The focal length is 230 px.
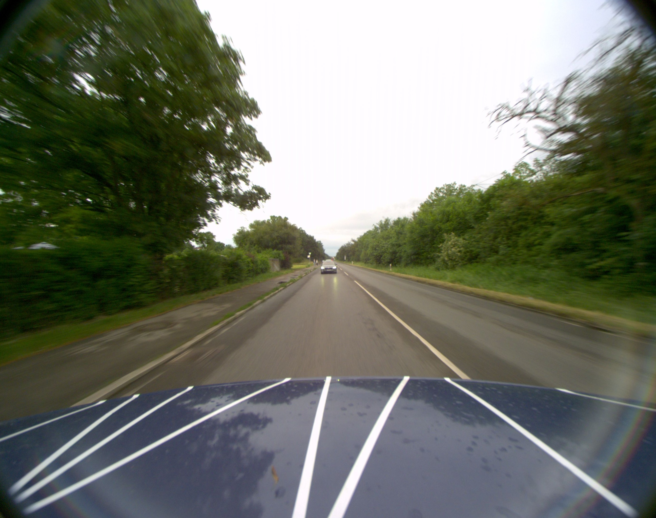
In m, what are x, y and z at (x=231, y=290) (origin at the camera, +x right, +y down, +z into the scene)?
(-5.00, 1.47, 11.77)

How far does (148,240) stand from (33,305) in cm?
317

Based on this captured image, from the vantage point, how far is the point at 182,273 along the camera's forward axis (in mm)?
10068

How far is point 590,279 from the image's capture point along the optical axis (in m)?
9.68

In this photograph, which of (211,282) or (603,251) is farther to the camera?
(211,282)

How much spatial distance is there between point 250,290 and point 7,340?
8004 mm

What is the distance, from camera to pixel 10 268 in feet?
15.0

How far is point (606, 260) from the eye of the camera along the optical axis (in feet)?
28.3

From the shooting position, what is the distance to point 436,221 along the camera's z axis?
2414 cm

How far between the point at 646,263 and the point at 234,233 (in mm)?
36935

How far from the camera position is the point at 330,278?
2058 cm

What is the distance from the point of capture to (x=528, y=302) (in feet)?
26.0

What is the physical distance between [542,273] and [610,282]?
9.12ft

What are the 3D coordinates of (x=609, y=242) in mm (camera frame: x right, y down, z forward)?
(10015, -697, 8228)

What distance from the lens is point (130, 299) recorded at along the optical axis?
23.9ft

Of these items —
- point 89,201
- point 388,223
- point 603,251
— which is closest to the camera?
point 603,251

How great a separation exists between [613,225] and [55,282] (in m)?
17.9

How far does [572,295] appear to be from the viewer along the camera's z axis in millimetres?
8816

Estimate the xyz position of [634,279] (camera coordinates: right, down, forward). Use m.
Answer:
(9.61, 0.57, 7.25)

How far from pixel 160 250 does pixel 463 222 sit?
24331mm

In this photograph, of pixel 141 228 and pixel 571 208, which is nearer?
pixel 141 228

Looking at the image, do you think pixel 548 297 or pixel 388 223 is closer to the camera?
pixel 548 297

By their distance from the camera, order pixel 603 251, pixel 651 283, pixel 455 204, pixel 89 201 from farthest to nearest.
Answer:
pixel 455 204
pixel 89 201
pixel 603 251
pixel 651 283
